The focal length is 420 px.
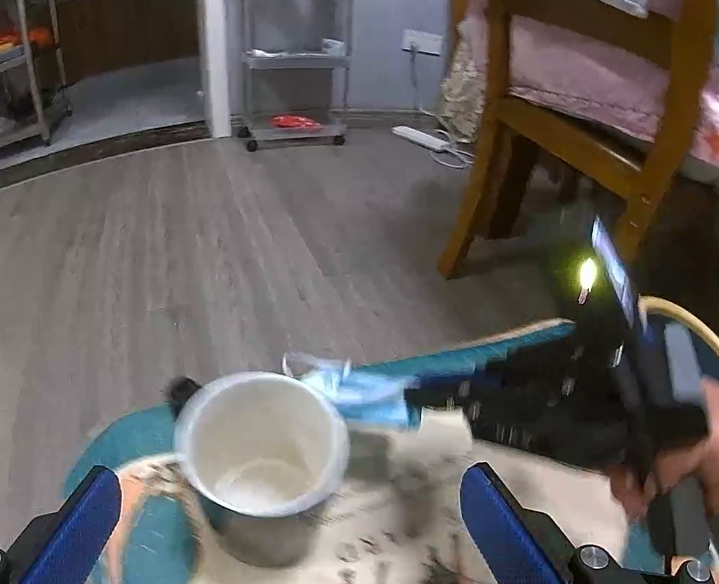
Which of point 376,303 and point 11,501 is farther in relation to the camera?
point 376,303

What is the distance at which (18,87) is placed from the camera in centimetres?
155.6

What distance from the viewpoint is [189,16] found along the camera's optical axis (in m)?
2.406

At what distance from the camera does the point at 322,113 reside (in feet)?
4.820

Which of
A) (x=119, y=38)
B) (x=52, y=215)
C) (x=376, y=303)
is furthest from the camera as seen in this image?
(x=119, y=38)

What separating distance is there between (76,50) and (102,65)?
24.7 centimetres

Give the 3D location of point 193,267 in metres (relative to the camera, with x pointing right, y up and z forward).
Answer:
(-0.341, 0.058, 0.834)

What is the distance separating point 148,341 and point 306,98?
44.59 inches

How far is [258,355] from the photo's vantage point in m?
0.672

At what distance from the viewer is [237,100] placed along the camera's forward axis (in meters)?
1.368

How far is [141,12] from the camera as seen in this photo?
88.20 inches

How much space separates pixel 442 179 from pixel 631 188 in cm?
85.1

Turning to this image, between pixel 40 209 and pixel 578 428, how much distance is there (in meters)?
1.380

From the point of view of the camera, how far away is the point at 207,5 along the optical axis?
1.109 meters

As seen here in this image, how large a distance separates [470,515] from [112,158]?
5.193 ft

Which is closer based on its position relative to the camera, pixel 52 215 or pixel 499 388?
pixel 499 388

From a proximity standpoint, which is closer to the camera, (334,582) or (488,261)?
(334,582)

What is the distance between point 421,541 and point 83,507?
10.00 inches

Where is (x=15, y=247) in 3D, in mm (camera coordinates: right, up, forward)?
(-890, 158, 846)

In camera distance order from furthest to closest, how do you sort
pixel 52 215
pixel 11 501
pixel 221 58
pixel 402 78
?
pixel 402 78 → pixel 221 58 → pixel 52 215 → pixel 11 501

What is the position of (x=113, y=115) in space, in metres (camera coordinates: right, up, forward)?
(-1.154, 0.931, 1.715)

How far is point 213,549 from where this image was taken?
0.230 m

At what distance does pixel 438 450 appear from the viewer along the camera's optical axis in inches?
12.66
